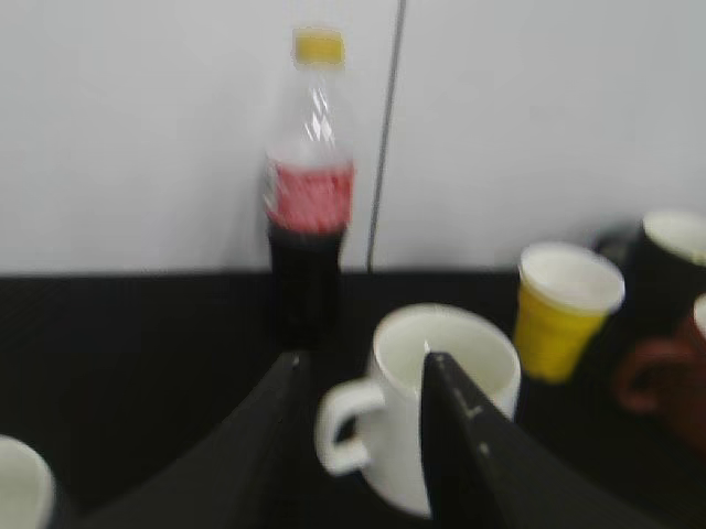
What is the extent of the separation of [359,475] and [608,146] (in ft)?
1.244

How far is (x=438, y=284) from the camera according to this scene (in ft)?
1.566

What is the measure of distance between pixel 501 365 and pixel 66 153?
35.6 cm

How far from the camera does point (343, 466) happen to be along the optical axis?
29.3 cm

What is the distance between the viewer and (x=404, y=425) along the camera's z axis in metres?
0.269

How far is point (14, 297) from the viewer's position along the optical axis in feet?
1.389

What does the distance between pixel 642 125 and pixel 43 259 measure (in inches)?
21.25

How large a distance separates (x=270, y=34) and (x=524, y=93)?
0.217 metres

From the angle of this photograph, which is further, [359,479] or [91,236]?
[91,236]

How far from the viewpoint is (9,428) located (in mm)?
315

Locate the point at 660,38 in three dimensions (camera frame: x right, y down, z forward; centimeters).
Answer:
(25.8, -17.5, 46.0)

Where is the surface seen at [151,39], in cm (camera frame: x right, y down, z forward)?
(-14.4, -14.9, 39.2)

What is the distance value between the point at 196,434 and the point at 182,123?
0.236m

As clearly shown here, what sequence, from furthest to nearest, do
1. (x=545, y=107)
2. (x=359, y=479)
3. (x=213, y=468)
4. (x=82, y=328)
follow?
(x=545, y=107), (x=82, y=328), (x=359, y=479), (x=213, y=468)

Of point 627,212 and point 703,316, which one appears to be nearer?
point 703,316

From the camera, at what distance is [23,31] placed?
377 mm

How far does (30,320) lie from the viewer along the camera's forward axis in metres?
0.400

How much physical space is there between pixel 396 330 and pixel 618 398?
178 millimetres

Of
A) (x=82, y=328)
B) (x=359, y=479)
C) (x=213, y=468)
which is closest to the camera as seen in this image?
(x=213, y=468)

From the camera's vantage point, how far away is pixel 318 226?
0.364 m

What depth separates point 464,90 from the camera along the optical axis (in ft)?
1.484

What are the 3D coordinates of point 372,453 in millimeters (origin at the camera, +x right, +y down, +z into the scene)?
(10, 110, 289)

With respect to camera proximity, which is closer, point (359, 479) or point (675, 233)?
point (359, 479)
